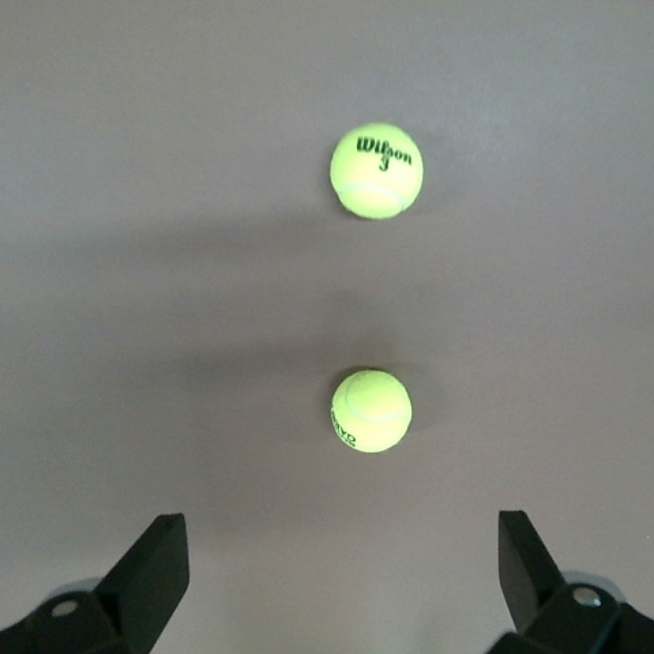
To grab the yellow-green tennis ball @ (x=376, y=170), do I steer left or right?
right
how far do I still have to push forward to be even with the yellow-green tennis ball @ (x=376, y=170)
0.214 m
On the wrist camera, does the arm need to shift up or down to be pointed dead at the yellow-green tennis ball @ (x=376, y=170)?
up
